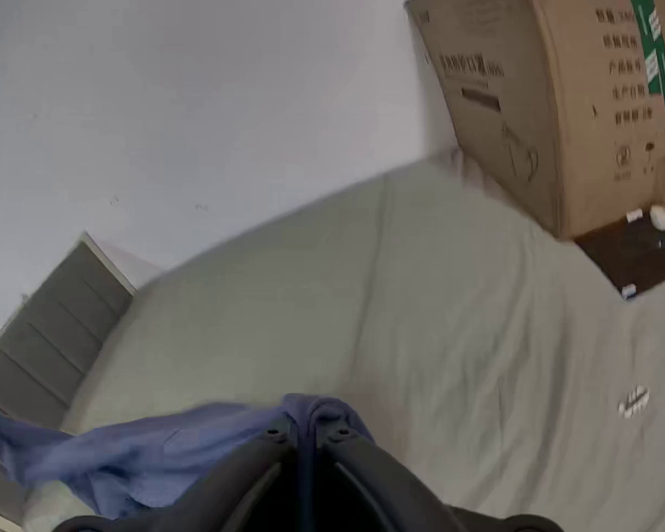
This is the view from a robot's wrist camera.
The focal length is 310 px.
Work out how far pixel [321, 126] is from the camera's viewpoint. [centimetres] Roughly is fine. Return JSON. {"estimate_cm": 94}
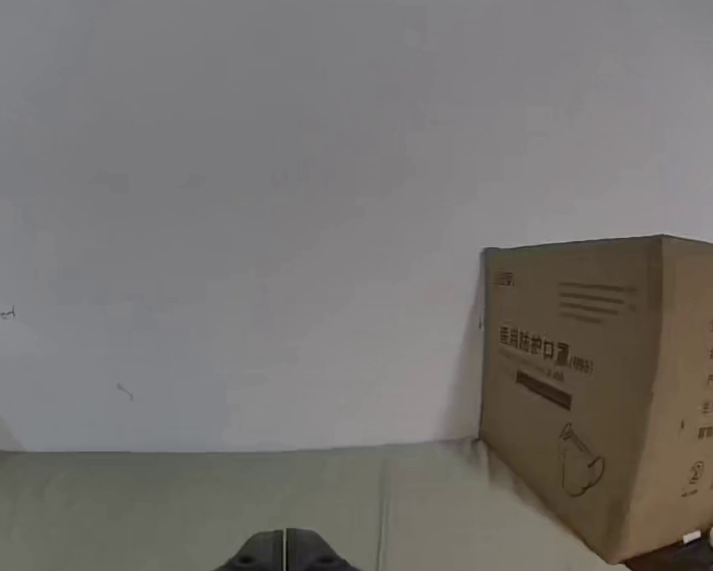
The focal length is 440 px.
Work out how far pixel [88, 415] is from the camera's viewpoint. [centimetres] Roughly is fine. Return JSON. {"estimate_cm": 96}
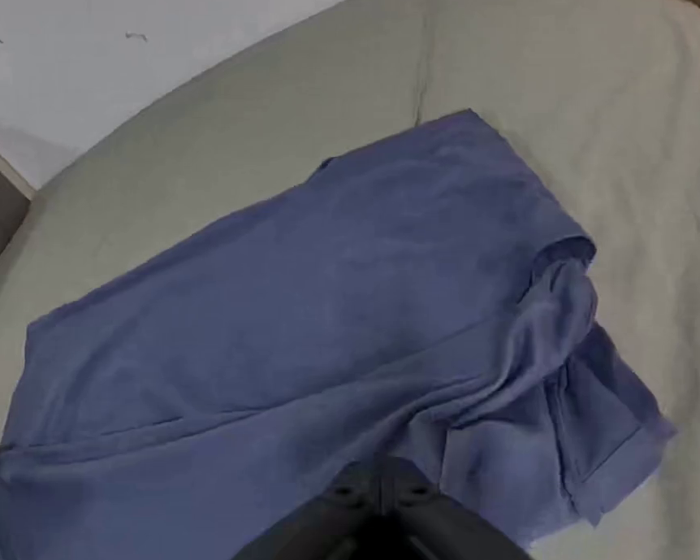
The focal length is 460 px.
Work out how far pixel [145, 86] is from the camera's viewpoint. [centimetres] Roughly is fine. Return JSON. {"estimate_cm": 97}
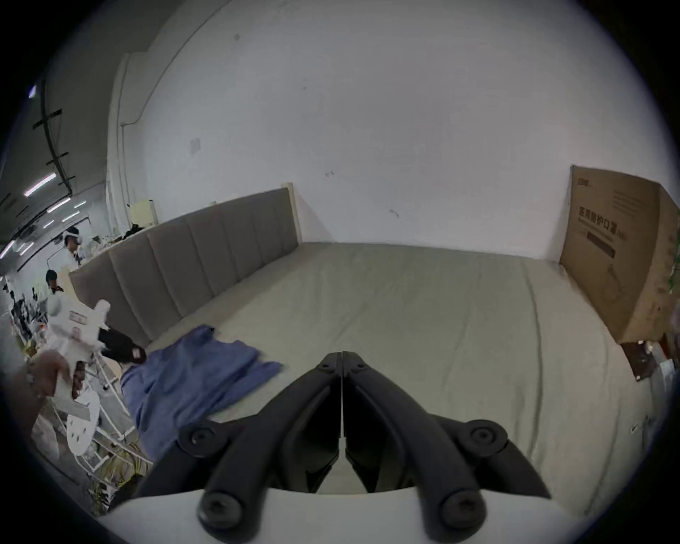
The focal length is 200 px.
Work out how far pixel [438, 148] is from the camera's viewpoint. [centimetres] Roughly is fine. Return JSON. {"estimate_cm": 71}
